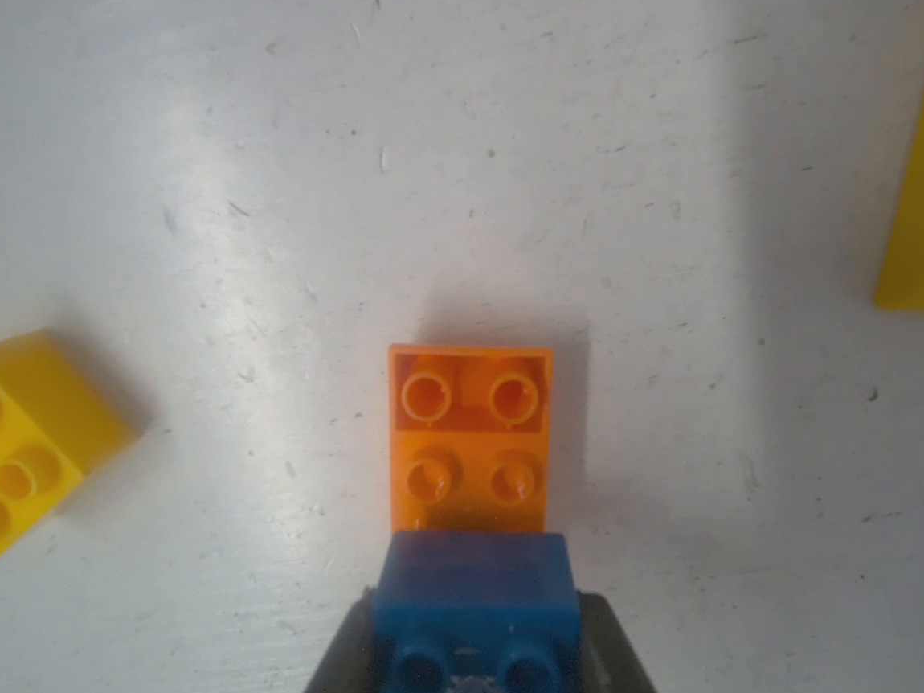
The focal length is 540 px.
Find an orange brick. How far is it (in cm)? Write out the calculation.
Location: (472, 436)
Opposite edges: (390, 438), (550, 439)
Apparent span = √((550 − 390)² + (439 − 438)²) = 160 px
Real span ≈ 3.1 cm
Distance = focal length × real span / apparent span = 540 × 3.1 / 160 = 10.5 cm
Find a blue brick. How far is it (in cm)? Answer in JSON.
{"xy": [476, 613], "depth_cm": 7.9}
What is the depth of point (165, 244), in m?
0.117
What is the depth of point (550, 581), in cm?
8.5
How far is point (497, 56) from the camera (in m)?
0.109
